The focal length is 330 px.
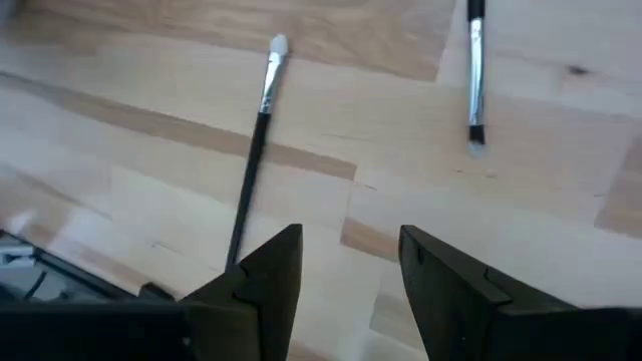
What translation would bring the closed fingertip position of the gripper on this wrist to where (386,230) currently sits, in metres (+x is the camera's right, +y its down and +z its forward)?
(0.022, 0.006, 0.053)

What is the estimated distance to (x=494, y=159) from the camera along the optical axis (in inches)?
5.42

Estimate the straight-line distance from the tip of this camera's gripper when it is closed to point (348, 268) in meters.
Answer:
0.072

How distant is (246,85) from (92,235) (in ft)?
0.609

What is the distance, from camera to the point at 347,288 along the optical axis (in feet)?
0.586

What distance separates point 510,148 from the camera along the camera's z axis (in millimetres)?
134

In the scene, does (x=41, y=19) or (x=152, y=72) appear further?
(x=41, y=19)

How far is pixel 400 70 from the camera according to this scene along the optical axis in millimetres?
144

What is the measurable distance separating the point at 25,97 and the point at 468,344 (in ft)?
1.072

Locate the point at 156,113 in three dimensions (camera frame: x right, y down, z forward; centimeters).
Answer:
(-10.2, -4.2, 20.1)

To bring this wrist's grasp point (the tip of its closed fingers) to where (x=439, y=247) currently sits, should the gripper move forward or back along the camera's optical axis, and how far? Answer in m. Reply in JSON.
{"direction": "back", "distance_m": 0.022}

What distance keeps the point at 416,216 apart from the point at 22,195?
1.070 feet

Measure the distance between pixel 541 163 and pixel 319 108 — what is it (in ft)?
0.326

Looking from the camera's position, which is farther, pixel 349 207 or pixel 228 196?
pixel 228 196

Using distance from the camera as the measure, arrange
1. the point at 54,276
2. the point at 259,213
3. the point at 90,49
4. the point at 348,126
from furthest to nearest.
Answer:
1. the point at 54,276
2. the point at 90,49
3. the point at 259,213
4. the point at 348,126

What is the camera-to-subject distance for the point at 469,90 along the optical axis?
5.31 inches

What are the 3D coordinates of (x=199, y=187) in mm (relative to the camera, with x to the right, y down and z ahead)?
(-76, 3, 202)

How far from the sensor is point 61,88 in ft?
0.749

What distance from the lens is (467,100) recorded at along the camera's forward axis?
136 millimetres

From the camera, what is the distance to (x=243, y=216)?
0.629ft

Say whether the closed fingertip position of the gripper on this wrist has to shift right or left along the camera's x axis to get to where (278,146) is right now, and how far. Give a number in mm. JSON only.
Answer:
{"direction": "left", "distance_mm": 33}

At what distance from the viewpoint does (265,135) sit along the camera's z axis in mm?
175

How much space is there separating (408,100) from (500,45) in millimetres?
40

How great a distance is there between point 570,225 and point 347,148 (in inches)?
3.92

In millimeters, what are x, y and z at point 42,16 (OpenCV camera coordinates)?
(-189, -112, 219)

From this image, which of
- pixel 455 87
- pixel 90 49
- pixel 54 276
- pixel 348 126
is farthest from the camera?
pixel 54 276
